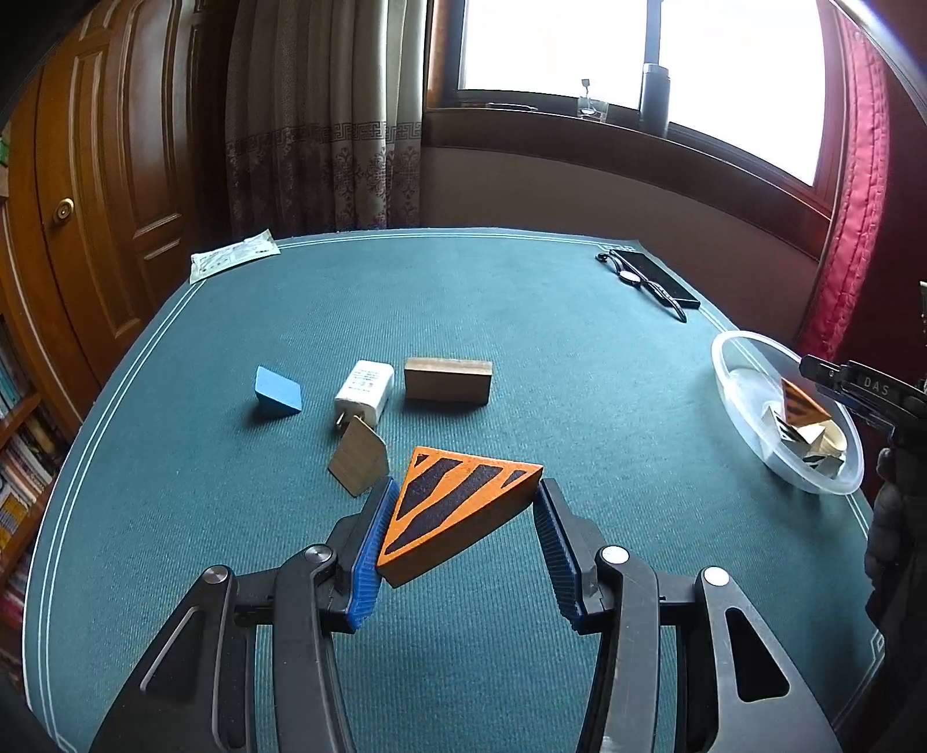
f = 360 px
**Question:** Verify: width of the brown block @ <447, 380> > 1 cm?
**Answer:** Yes

**Question:** How long is the brown block @ <447, 380> in actual size? Answer in a sentence.
**Answer:** Taking its longest dimension, the brown block @ <447, 380> measures about 5.9 cm.

**Question:** Next, the distance between the tan wedge @ <360, 463> and the blue block @ <278, 391>. Answer in a sentence.
**Answer:** The distance from the tan wedge to the blue block @ <278, 391> is 9.1 cm.

**Question:** Who is nearer to the camera, the paper packet or the white charger? Answer in a sentence.
**Answer:** Between the paper packet and the white charger, the one that comes first in depth is the white charger.

